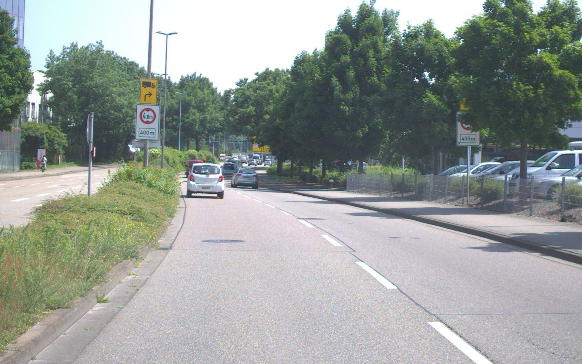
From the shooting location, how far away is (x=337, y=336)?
9447 mm

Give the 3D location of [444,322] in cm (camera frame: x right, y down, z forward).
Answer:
(154, 142, 1030)

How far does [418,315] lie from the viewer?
1076 centimetres

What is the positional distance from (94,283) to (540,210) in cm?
2037

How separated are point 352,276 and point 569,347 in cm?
562

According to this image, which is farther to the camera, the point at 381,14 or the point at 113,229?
the point at 381,14

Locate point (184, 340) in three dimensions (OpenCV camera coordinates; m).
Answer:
(-0.91, 1.39, 9.01)

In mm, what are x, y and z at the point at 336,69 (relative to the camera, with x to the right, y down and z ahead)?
(2955, -6675, 64157)

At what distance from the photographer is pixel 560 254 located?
59.6 ft

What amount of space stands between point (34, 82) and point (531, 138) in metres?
51.3

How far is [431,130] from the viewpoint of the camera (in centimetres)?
4424

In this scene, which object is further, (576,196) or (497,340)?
(576,196)

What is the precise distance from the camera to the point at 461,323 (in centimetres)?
1018

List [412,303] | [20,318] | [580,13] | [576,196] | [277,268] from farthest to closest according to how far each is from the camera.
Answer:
[580,13], [576,196], [277,268], [412,303], [20,318]

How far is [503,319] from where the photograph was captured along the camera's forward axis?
415 inches

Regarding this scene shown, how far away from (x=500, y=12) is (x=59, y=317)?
25.9 meters

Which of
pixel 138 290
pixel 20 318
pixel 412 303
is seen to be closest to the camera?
pixel 20 318

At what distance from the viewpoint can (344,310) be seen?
1107 cm

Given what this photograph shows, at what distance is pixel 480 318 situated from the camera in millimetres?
10558

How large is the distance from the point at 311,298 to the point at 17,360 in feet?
16.5

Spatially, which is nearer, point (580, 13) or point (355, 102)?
point (580, 13)

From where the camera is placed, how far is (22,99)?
2912 inches

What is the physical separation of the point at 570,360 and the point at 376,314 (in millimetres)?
2842
